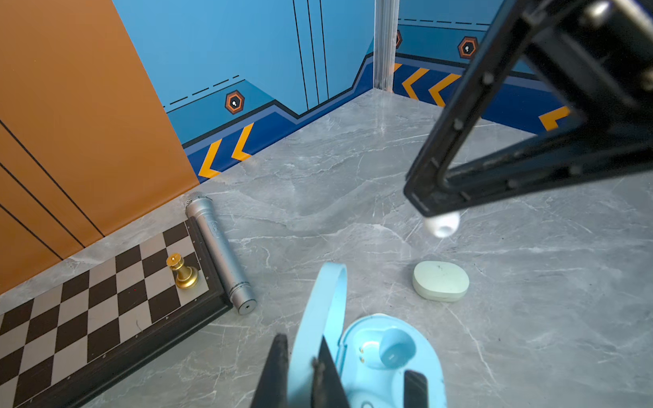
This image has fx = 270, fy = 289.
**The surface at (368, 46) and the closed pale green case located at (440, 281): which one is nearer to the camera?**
the closed pale green case located at (440, 281)

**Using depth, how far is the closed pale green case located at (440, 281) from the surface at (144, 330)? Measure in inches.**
13.8 in

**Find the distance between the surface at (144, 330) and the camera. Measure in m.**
0.297 m

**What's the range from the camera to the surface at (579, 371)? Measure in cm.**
28.8 cm

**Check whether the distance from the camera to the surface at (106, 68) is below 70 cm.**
yes

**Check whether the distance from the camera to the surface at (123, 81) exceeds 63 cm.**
no

